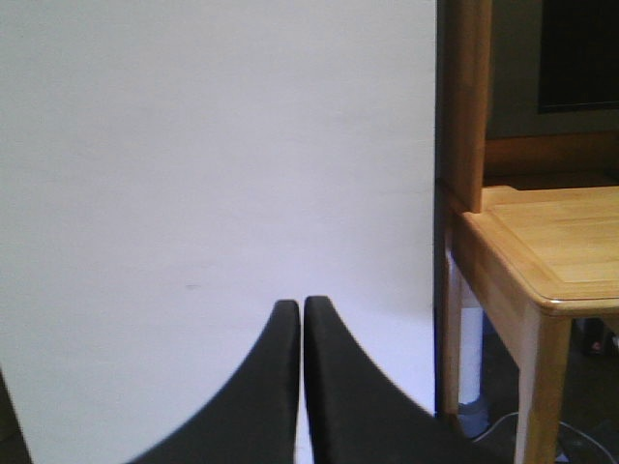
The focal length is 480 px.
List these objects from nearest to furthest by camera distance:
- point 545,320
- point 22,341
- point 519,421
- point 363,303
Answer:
point 545,320, point 519,421, point 363,303, point 22,341

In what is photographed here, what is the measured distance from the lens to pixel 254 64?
2.451 feet

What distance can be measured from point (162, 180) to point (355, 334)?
43.3 centimetres

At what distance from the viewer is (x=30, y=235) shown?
903 millimetres

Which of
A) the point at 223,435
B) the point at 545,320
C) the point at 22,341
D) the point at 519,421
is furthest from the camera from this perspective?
the point at 22,341

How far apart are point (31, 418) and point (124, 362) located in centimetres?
34.6

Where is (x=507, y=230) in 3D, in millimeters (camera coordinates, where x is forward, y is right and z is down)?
(761, 323, 29)

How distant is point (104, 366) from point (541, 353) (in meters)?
0.747

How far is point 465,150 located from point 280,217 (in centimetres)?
34.2

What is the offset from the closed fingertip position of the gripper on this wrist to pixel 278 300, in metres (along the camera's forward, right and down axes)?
(0.761, -0.043, 0.132)

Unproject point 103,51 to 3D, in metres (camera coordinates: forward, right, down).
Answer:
(0.782, -0.320, -0.260)

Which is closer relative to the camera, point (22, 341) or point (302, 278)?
point (302, 278)

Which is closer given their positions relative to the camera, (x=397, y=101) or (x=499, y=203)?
(x=397, y=101)

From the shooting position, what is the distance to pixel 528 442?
0.663 m

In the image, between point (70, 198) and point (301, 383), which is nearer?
point (301, 383)

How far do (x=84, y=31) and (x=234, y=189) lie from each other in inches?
13.60

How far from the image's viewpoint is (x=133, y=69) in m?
0.790

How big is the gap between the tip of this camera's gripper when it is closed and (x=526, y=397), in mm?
620

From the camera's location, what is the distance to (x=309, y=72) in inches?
30.74

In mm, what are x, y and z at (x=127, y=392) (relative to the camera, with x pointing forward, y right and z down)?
(926, -333, 347)

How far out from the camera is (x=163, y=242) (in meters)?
0.854

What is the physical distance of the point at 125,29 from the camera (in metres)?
0.768

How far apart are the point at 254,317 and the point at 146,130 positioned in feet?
1.268

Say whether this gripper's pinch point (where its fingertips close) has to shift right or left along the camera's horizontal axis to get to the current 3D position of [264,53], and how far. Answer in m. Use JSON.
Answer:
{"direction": "left", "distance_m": 0.059}

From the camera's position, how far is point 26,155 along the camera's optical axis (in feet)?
2.804

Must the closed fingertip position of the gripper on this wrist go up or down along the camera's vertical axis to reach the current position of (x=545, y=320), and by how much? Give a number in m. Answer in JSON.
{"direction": "down", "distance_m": 0.099}

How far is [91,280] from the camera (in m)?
0.874
